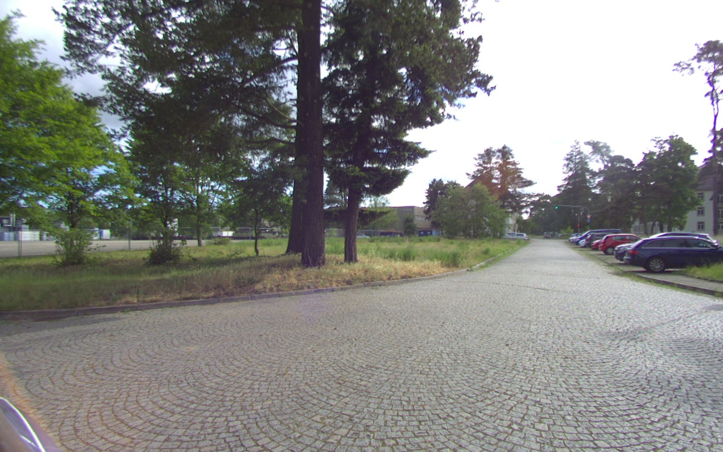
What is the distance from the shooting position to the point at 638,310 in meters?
8.11

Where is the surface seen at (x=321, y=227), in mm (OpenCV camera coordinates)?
(-1300, 41, 13345)

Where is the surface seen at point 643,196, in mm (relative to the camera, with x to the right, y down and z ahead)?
(43768, -4425, 64337)

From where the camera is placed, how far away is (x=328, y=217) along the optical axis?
1543 centimetres

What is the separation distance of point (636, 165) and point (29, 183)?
252 feet

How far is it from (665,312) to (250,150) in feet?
49.8

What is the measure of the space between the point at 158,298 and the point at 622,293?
11.1m

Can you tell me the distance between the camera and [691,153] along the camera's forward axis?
235ft

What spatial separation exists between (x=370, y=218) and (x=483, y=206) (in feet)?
202

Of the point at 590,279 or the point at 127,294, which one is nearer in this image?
the point at 127,294

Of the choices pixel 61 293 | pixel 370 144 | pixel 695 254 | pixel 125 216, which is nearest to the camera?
pixel 61 293

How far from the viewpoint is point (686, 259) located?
1613 centimetres

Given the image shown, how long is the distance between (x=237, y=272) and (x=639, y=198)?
70984 mm

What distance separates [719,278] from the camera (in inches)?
507

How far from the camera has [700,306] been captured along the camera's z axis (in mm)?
8499

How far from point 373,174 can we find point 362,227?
267 centimetres

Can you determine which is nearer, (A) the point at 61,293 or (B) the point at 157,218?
(A) the point at 61,293

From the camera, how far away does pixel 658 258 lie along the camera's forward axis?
54.4 feet

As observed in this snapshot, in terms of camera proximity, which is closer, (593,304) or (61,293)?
(593,304)

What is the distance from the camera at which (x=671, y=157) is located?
72.2 metres

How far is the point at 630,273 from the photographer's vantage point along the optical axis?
16059 millimetres

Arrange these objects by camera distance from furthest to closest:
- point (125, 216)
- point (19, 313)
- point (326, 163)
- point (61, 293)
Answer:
point (125, 216)
point (326, 163)
point (61, 293)
point (19, 313)

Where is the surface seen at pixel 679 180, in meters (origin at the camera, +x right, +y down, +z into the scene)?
(53.67, -7.43, 70.12)
